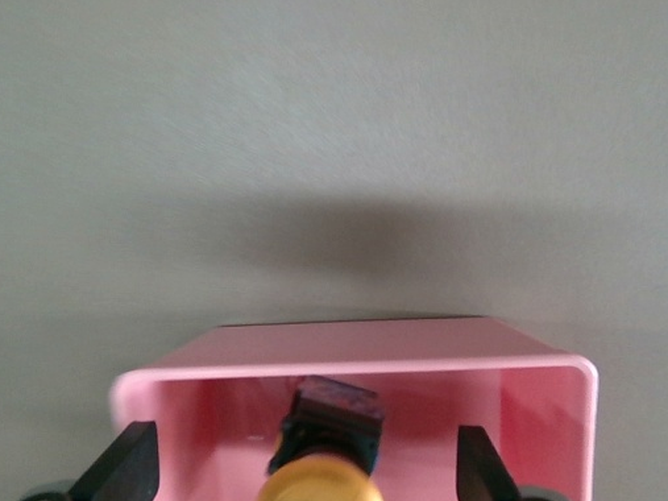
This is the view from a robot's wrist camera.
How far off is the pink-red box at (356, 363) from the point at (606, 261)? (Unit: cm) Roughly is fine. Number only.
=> 13
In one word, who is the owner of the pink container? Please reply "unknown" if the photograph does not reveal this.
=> Unknown
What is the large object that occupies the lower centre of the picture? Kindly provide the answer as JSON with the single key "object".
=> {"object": "pink box"}
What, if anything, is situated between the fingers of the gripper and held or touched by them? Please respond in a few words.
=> Nothing; the fingers are apart.
